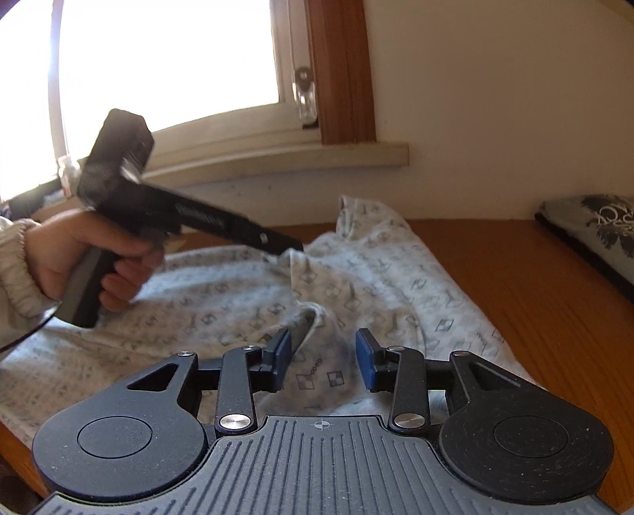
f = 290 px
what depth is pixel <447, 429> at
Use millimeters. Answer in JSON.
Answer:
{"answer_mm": 52}
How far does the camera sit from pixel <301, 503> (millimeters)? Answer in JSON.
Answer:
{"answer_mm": 36}
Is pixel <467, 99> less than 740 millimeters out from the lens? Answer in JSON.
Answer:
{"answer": true}
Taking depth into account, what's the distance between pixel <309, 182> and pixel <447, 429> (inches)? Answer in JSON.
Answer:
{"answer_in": 14.8}
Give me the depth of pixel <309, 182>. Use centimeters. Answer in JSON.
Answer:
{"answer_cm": 39.2}
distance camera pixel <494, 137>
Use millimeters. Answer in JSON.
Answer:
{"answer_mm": 333}
